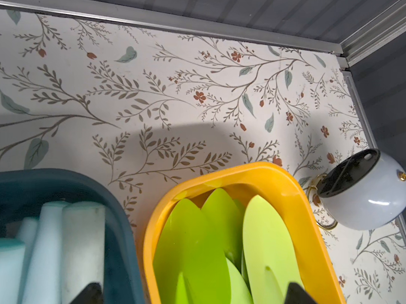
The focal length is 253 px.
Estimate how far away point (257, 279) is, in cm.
21.1
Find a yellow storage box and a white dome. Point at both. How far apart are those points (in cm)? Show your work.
Yellow storage box: pixel (291, 181), depth ~ 23.7 cm
White dome: pixel (373, 197), depth ~ 25.4 cm
Offset across the image ~ 9.0 cm
Depth offset = 25.4 - 23.7 = 1.7 cm
Total distance = sqrt(offset across the image**2 + depth offset**2) = sqrt(9.0**2 + 1.7**2) = 9.2 cm
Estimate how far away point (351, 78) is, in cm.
51.1
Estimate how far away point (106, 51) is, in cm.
26.6
